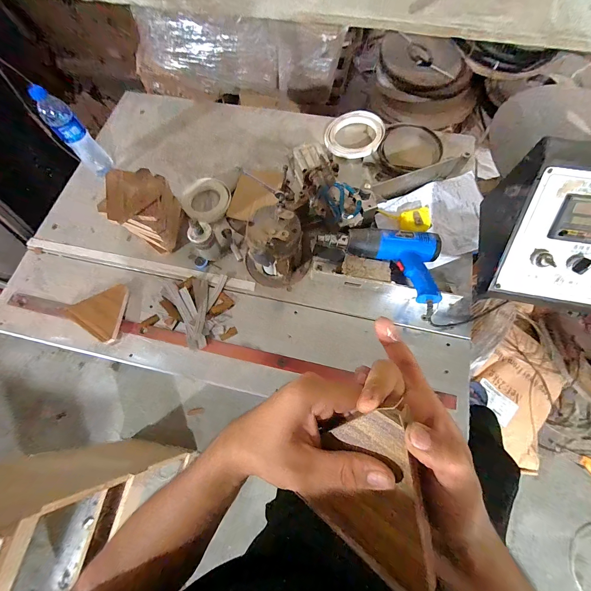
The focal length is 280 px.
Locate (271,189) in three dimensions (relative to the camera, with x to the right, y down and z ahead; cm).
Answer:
(-5.1, -22.8, 61.1)

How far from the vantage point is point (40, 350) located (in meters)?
1.594

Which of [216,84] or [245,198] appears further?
[216,84]

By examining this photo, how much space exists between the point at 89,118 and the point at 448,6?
246.4 cm

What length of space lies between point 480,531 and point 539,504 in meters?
1.427

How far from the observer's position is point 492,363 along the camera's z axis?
1.167 meters

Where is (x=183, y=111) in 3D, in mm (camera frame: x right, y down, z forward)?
(-371, -609, 940)

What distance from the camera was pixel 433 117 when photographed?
144.9cm

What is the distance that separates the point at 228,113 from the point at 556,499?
1.983 meters

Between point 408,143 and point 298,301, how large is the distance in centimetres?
62.3

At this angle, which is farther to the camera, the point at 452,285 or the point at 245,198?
the point at 245,198

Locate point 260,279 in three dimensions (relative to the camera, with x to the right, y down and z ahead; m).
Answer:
(-0.088, -0.040, 0.703)

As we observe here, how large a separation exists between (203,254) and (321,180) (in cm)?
35.0

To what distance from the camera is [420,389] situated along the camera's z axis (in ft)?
0.811

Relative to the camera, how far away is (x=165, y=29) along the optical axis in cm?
130.8

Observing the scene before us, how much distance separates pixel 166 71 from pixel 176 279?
1.442 meters

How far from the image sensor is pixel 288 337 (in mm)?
649

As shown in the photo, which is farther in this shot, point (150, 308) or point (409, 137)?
point (409, 137)

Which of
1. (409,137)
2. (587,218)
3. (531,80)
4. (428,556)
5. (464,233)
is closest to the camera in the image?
(428,556)

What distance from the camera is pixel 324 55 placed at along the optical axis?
127.9 centimetres

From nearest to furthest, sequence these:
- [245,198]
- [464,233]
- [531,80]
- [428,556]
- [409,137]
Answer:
1. [428,556]
2. [464,233]
3. [245,198]
4. [409,137]
5. [531,80]

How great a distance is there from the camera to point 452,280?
0.685 metres

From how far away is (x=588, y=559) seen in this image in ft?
3.685
